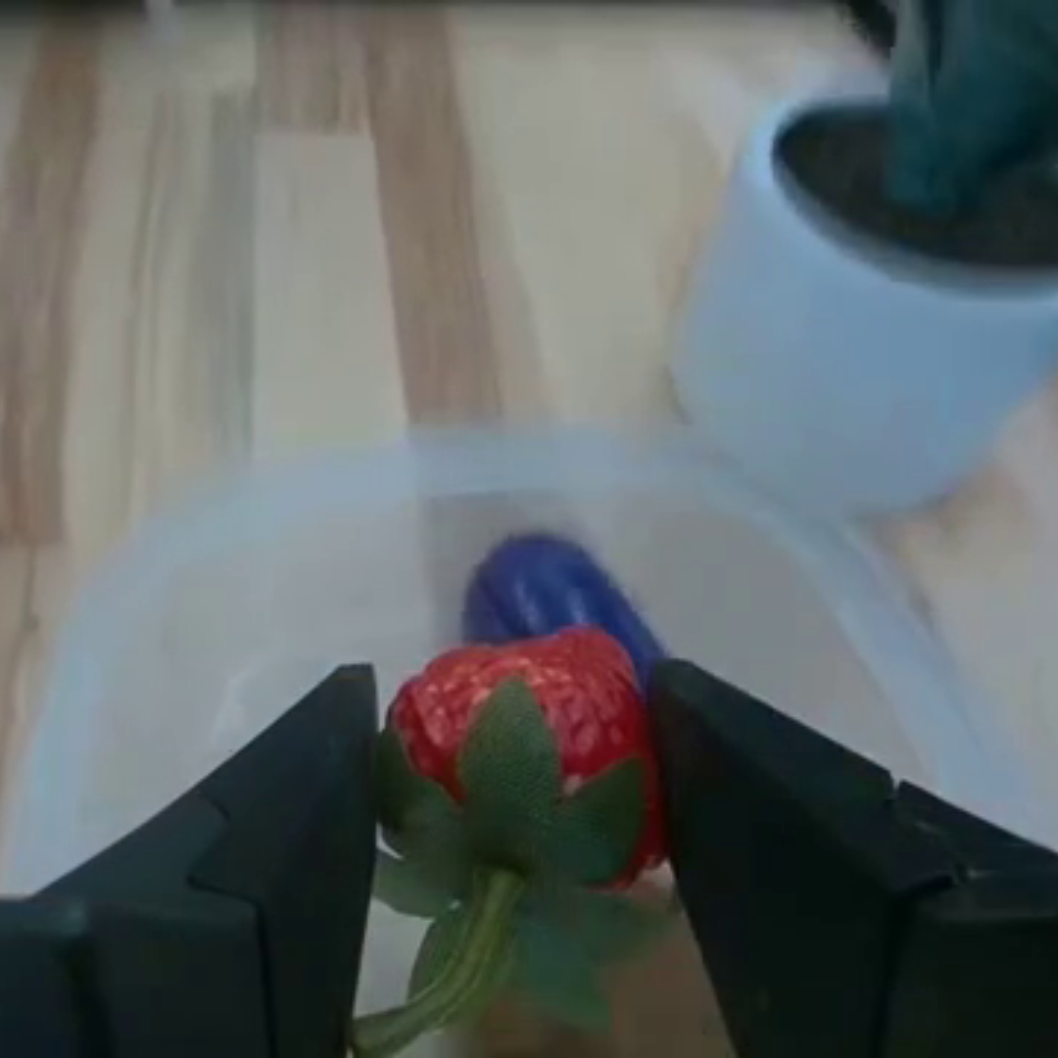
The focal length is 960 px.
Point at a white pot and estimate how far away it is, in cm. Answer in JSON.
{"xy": [862, 362], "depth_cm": 22.6}
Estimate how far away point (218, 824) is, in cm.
6.8
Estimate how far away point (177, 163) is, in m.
0.341
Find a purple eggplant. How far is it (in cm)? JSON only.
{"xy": [542, 589], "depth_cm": 19.9}
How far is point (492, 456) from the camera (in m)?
0.216
